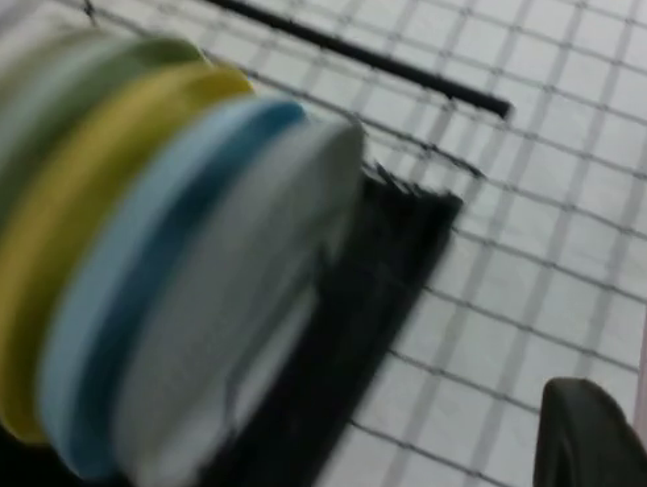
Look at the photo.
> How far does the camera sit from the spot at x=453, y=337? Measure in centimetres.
Around 46.6 centimetres
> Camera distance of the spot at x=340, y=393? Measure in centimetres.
Around 42.3 centimetres
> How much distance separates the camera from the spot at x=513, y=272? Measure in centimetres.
Around 49.6 centimetres
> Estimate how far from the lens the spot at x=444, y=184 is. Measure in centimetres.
Around 51.9 centimetres
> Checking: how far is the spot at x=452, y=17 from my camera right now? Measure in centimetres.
Around 61.1 centimetres
